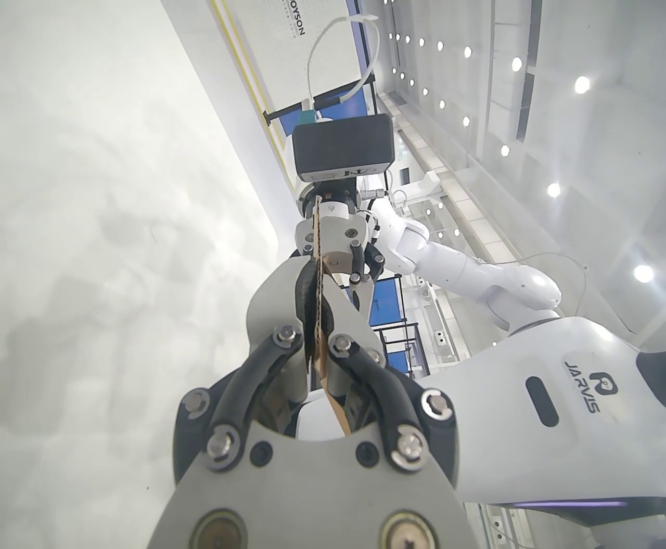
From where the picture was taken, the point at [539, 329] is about 400 mm away.
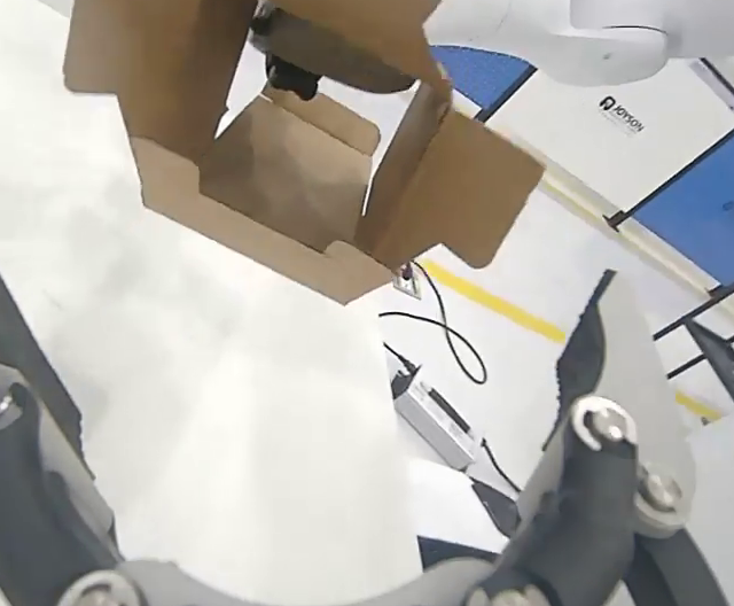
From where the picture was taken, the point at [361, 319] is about 560 mm away.
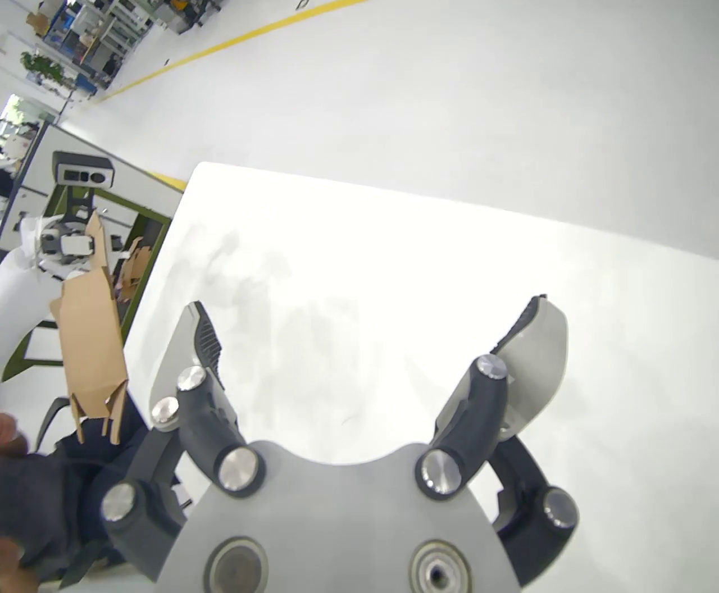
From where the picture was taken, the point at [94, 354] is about 254 mm away.
